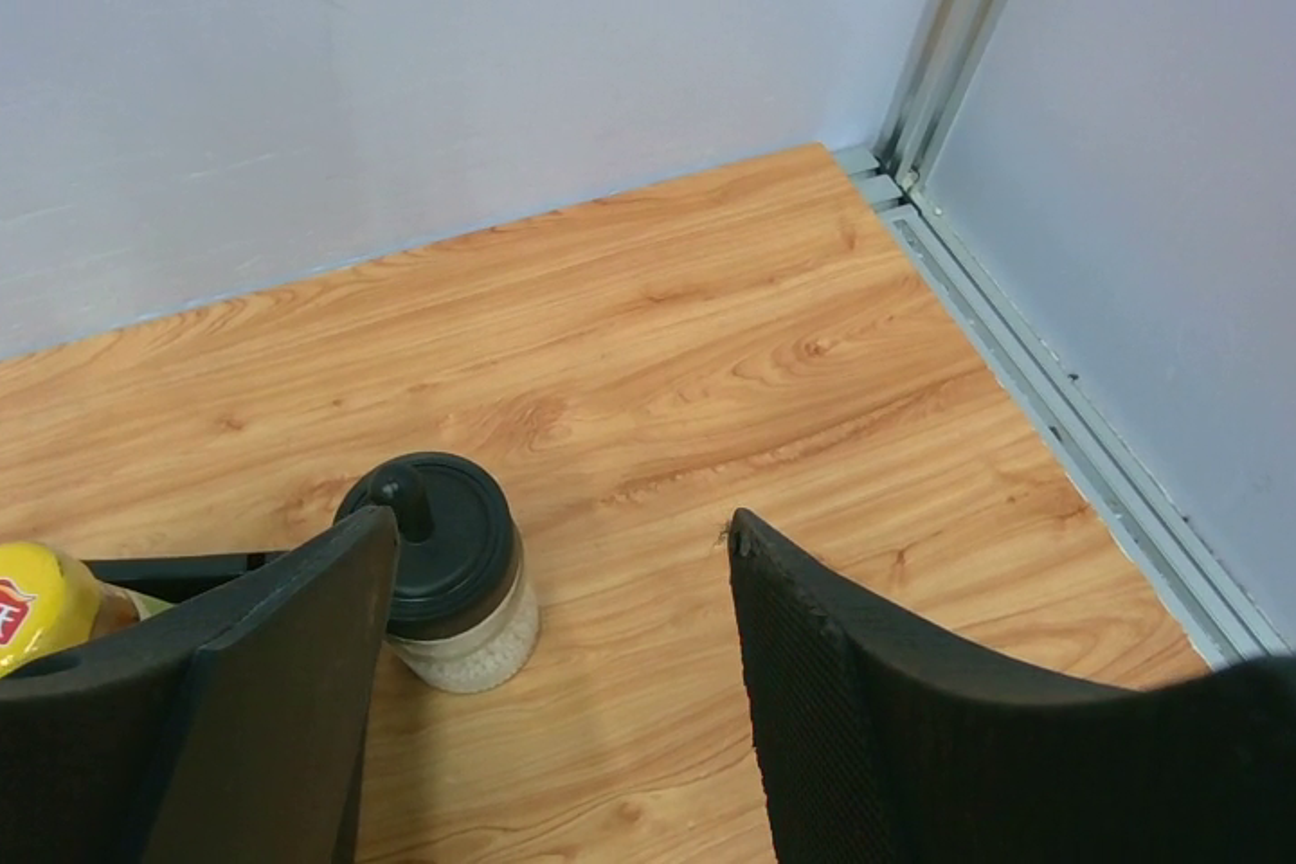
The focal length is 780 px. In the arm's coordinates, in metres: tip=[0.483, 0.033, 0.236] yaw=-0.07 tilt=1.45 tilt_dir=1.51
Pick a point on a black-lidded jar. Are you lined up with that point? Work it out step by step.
Black-lidded jar: pixel (461, 629)
Where the gripper would land if lowered vertically: (595, 752)
Gap right in the image ≈ -0.043 m
Gap up in the image ≈ 0.022 m
Image right, in the arm's axes = (cos(yaw), sin(yaw)) = (cos(-0.07), sin(-0.07)) = (0.998, -0.070)
Image up, in the arm's axes = (-sin(yaw), cos(yaw)) = (0.070, 0.998)
Move = gap right × image right + gap up × image up = -0.043 × (0.998, -0.070) + 0.022 × (0.070, 0.998) = (-0.041, 0.025) m
Target = tip + move = (0.483, 0.033) + (-0.041, 0.025) = (0.442, 0.058) m
Length of the move = √((-0.041)² + 0.025²) = 0.048 m
Lined up (within 0.02 m)? 0.048 ≥ 0.02, so no
